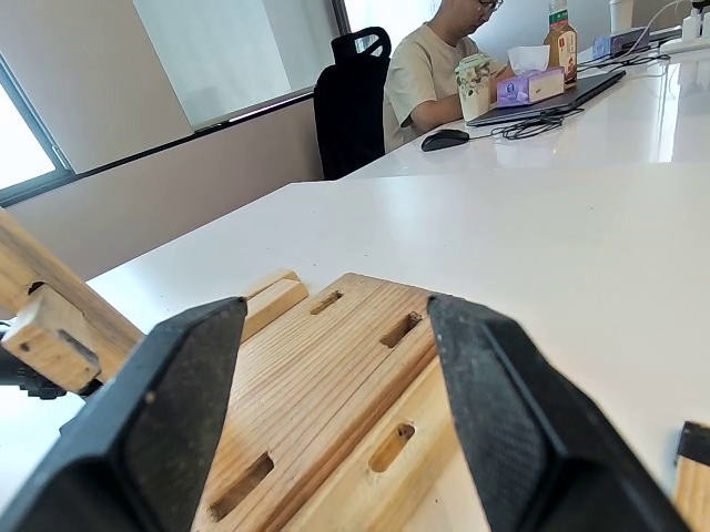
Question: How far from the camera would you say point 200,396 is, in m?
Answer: That's 0.075 m.

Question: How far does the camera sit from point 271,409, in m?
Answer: Approximately 0.202 m.

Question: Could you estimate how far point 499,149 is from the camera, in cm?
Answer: About 63.1 cm from the camera.

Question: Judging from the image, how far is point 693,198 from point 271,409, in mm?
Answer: My estimate is 397 mm.

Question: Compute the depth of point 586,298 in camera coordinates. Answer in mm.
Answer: Roughly 235 mm from the viewpoint.

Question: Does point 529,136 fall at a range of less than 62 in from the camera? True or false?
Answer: True.

